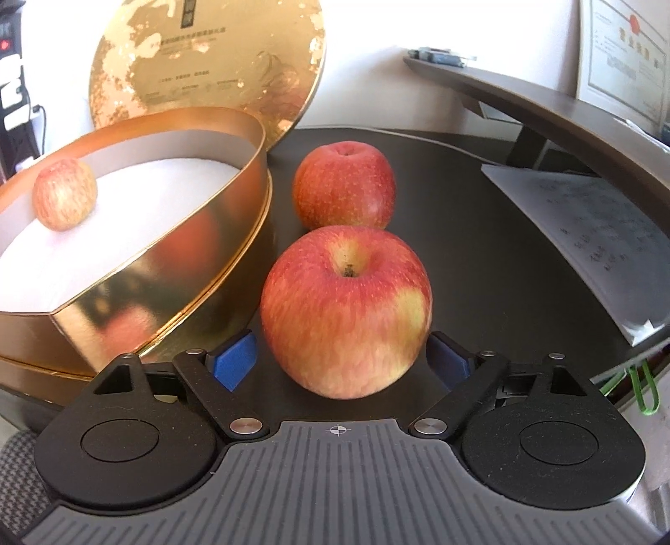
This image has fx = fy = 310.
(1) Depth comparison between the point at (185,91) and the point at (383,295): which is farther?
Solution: the point at (185,91)
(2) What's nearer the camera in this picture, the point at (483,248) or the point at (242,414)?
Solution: the point at (242,414)
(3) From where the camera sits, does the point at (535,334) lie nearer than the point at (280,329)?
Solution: no
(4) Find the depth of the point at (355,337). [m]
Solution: around 0.10 m
